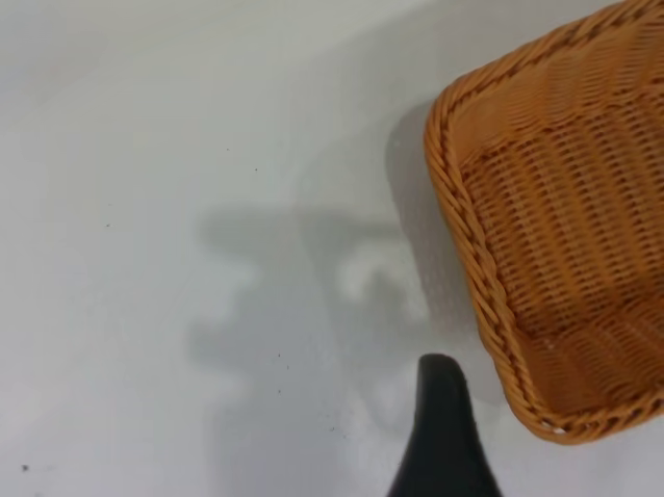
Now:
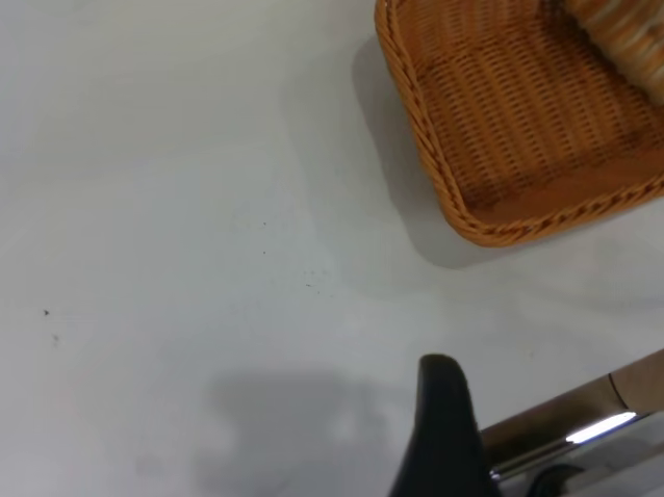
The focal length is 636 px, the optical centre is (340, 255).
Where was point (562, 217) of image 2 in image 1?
[656, 403]
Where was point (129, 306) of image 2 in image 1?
[115, 457]
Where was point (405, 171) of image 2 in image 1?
[447, 279]
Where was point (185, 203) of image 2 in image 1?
[178, 327]
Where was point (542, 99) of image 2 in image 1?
[625, 198]
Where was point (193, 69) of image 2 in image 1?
[182, 152]
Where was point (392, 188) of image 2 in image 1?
[432, 302]
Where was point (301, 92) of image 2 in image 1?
[319, 179]
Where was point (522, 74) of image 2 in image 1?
[602, 166]
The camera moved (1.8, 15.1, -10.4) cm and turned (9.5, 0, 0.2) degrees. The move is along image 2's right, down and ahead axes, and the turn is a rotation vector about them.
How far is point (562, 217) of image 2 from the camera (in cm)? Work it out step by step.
Same point in image 1: (656, 403)
Lens distortion: small
Corrected for the turn = (656, 403) rotated by (-9.5, 0, -0.2) degrees = (674, 519)
Disparity in y = 519 - 217 = 302 px
Pixels from centre = 519 - 255 = 264 px
Depth = (focal length × move down - pixels from centre × move ahead) / disparity = (636 × 15.1 - 264 × (-10.4)) / 302 = (9603.6 - (-2745.6)) / 302 = 12349.2 / 302 = 40.9 cm
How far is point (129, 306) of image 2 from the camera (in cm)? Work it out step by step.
Same point in image 1: (115, 457)
Lens distortion: small
Corrected for the turn = (115, 457) rotated by (-9.5, 0, -0.2) degrees = (100, 582)
Disparity in y = 582 - 306 = 276 px
Pixels from centre = 582 - 255 = 327 px
Depth = (focal length × move down - pixels from centre × move ahead) / disparity = (636 × 15.1 - 327 × (-10.4)) / 276 = (9603.6 - (-3400.8)) / 276 = 13004.4 / 276 = 47.1 cm
